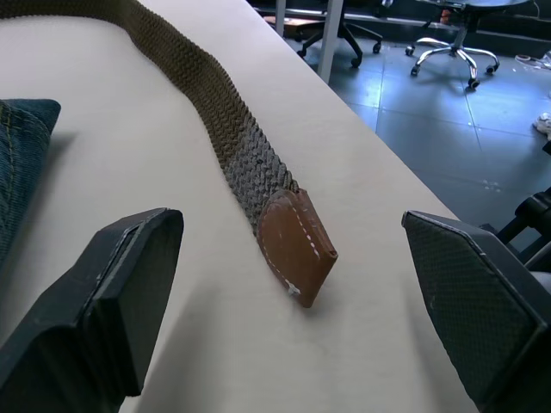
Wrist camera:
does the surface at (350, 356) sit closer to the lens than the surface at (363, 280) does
Yes.
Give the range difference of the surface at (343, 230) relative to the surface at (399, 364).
The difference in camera distance, the surface at (343, 230) minus the surface at (399, 364), is 4.0 cm.
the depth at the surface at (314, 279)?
The image puts the surface at (314, 279) at a depth of 11.2 cm.
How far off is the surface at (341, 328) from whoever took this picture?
The surface at (341, 328) lies at roughly 11.8 cm from the camera.
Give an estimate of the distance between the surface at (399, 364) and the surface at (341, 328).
From the surface at (399, 364) to the surface at (341, 328) it is 2.2 cm.
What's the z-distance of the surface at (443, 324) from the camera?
The estimated depth of the surface at (443, 324) from the camera is 8.0 cm.
